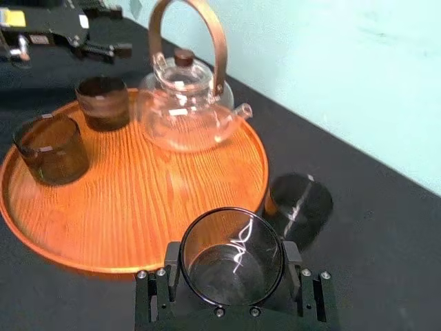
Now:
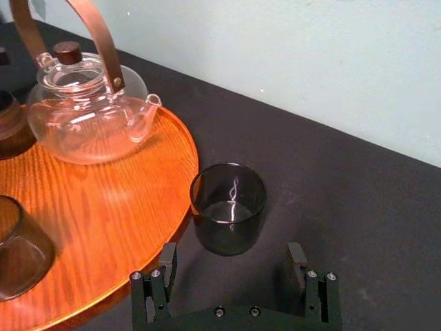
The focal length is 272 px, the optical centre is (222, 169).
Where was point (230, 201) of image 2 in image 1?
[291, 207]
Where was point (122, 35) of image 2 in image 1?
[205, 46]
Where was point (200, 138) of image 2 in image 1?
[266, 149]
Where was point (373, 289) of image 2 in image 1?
[412, 309]
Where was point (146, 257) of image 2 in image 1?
hidden
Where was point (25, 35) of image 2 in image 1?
[152, 38]
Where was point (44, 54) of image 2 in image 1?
[159, 54]
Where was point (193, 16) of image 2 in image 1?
[279, 44]
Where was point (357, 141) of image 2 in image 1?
[409, 181]
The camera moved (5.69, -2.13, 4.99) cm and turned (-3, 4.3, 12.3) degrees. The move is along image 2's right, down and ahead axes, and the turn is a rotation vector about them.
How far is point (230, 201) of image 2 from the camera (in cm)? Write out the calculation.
Same point in image 1: (291, 207)
Lens distortion: small
Corrected for the turn = (291, 207) rotated by (3, -4.3, -12.3) degrees = (274, 179)
Parallax in x = 274 - 230 = 44 px
Pixels from centre = 274 - 222 = 52 px
Depth = (focal length × move right - pixels from centre × move ahead) / parallax = (272 × 5.69 - 52 × 4.99) / 44 = (1547.68 - 259.48) / 44 = 1288.2 / 44 = 29.3 cm
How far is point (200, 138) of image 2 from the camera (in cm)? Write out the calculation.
Same point in image 1: (266, 149)
Lens distortion: small
Corrected for the turn = (266, 149) rotated by (3, -4.3, -12.3) degrees = (239, 128)
Parallax in x = 239 - 200 = 39 px
Pixels from centre = 239 - 222 = 17 px
Depth = (focal length × move right - pixels from centre × move ahead) / parallax = (272 × 5.69 - 17 × 4.99) / 39 = (1547.68 - 84.83) / 39 = 1462.85 / 39 = 37.5 cm
